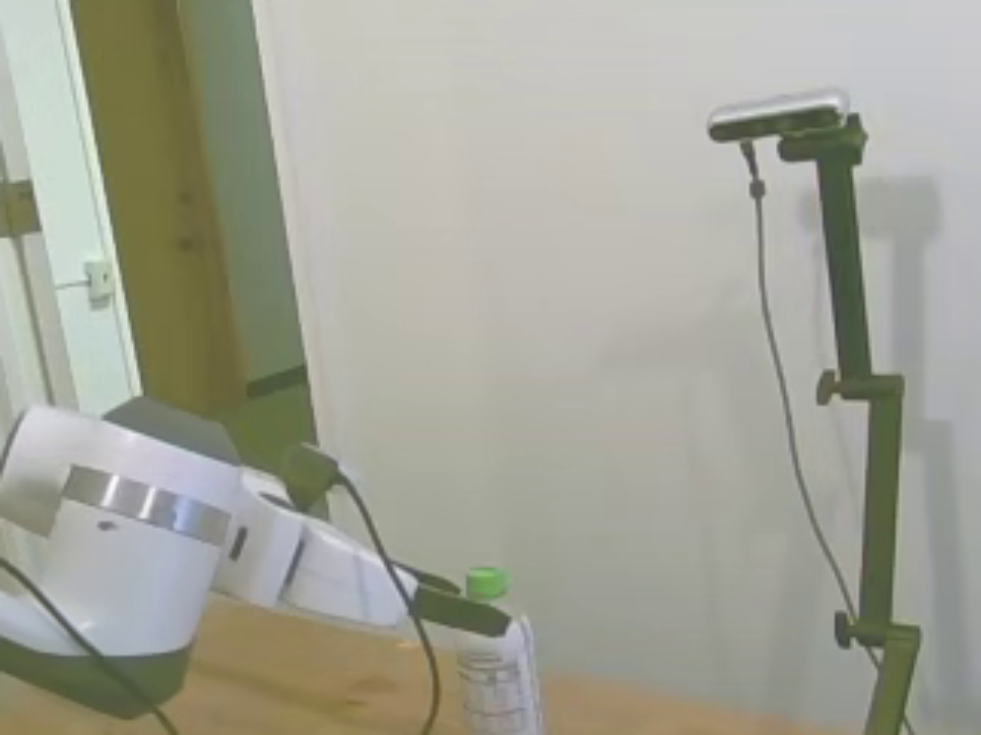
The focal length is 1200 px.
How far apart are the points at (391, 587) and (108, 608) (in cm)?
18.3
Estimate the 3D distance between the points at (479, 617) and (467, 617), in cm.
1.0
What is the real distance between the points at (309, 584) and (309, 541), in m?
0.026
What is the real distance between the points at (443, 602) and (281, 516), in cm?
14.0
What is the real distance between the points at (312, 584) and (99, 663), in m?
0.148
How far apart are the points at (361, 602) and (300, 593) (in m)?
0.038
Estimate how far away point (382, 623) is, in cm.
74.6
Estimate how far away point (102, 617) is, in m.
0.642
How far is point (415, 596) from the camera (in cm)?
79.5
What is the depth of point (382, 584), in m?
0.743
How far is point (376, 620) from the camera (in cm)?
74.5
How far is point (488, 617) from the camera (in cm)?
82.9
